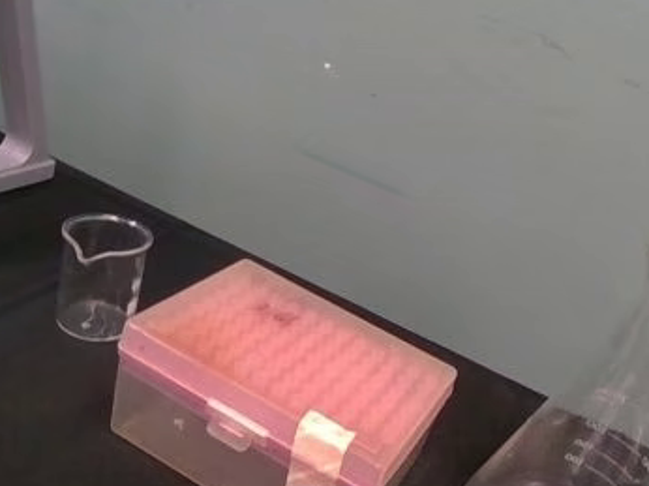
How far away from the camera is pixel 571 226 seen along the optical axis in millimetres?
639

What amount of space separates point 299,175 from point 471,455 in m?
0.441

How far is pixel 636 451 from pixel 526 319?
0.435 metres

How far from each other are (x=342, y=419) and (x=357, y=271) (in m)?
0.478

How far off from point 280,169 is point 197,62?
0.133m

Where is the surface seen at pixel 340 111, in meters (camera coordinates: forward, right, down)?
(0.707, 0.017, -0.124)

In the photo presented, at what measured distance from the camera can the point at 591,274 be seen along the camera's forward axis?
2.112 feet

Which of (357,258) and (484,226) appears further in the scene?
(357,258)

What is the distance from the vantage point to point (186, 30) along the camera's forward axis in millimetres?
753

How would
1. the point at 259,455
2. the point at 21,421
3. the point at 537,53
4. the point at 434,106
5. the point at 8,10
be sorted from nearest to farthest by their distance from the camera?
1. the point at 259,455
2. the point at 21,421
3. the point at 8,10
4. the point at 537,53
5. the point at 434,106

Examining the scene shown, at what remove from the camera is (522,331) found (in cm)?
69.2

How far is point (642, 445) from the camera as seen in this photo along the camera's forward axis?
0.258 m

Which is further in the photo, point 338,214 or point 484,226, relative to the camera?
point 338,214

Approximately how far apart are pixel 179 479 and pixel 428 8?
473mm

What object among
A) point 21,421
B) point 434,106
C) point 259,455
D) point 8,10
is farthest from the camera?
point 434,106

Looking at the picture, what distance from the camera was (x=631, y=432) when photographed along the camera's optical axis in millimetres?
258

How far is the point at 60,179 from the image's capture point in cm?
49.5

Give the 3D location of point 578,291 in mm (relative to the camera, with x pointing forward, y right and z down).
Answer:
(654, 233, 45)

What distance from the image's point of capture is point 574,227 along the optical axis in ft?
2.093

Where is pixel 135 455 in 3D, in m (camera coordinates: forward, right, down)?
(0.307, -0.075, 0.086)

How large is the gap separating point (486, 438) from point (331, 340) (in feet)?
0.356

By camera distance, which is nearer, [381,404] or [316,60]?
[381,404]

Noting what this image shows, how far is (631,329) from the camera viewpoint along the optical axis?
0.253 metres
